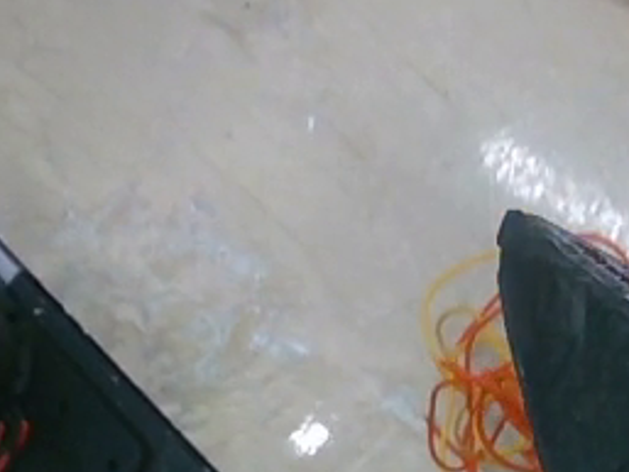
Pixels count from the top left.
the spot at 613,145 depth value	38.0 cm
depth to the spot at 84,429	43.4 cm
the spot at 15,187 z-depth	51.5 cm
depth to the spot at 370,213	41.6 cm
